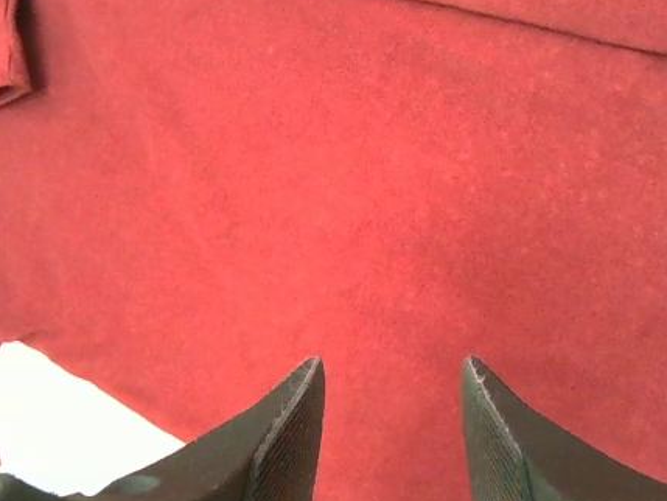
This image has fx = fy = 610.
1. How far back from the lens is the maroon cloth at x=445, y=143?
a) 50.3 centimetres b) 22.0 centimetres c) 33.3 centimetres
b) 22.0 centimetres
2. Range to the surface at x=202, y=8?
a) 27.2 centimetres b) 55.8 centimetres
a) 27.2 centimetres
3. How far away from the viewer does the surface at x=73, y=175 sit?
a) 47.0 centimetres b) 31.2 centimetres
b) 31.2 centimetres
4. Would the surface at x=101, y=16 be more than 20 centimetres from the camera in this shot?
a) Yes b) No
a) Yes
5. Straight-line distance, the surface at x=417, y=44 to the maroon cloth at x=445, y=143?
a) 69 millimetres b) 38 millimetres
b) 38 millimetres
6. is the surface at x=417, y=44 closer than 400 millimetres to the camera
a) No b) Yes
b) Yes
